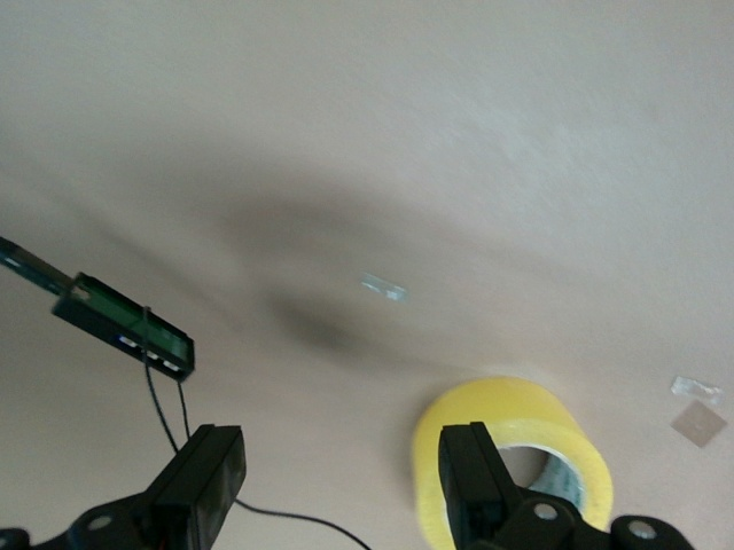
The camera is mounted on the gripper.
The spot at pixel (64,408) — depth (millimetres)?
292

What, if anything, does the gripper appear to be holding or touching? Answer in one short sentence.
Its right finger appears to be at the yellow roll, reaching over its rim near the hole.

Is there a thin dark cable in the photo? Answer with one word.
Yes

Depth comparison between the tape at (516,430) and the spot at pixel (650,375): which is farther?
spot at pixel (650,375)

How far off is the spot at pixel (371,366) from the tape at (516,430) (millimetres)?
95

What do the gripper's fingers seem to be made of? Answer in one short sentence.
They seem to be made of black plastic, with metal screws or pins.

Which is closer to the camera if you compare the spot at pixel (252,362) and the spot at pixel (228,91)?
spot at pixel (228,91)

